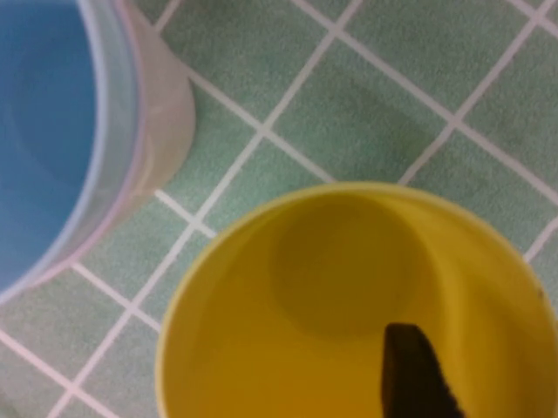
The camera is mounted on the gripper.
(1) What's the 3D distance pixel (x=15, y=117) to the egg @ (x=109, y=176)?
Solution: I don't see any egg in this image.
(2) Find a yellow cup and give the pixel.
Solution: (x=289, y=347)
